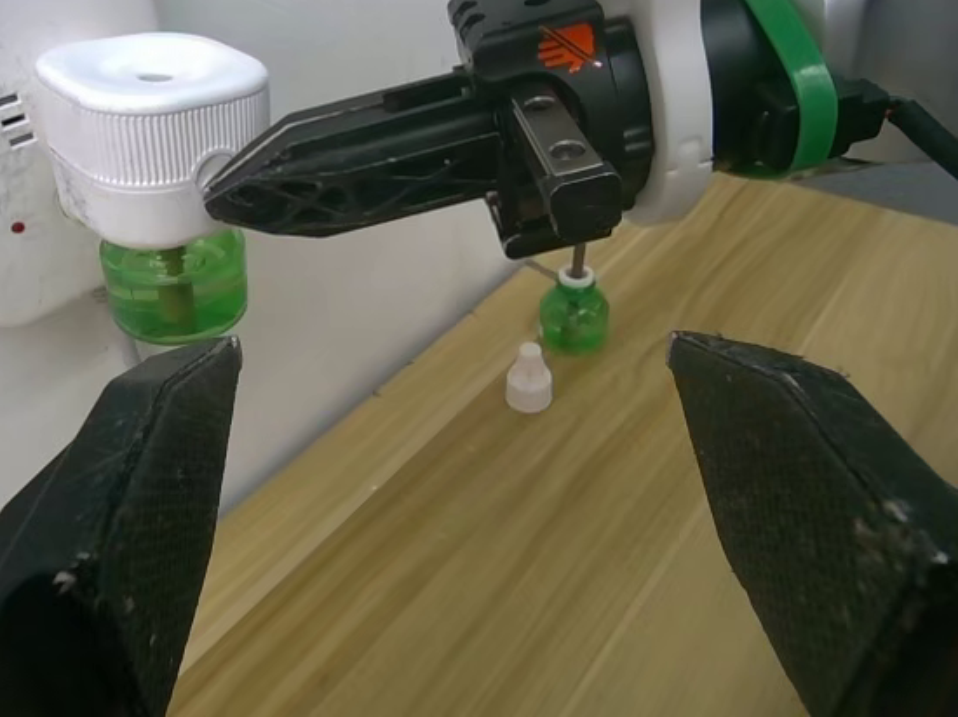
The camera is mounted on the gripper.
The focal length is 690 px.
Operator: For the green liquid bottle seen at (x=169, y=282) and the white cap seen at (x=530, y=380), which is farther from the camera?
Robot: white cap
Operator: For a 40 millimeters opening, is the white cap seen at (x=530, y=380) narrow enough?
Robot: Yes.
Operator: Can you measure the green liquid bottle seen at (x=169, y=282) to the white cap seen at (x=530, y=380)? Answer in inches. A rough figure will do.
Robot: 10
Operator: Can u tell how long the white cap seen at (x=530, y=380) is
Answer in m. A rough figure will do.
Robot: 0.04
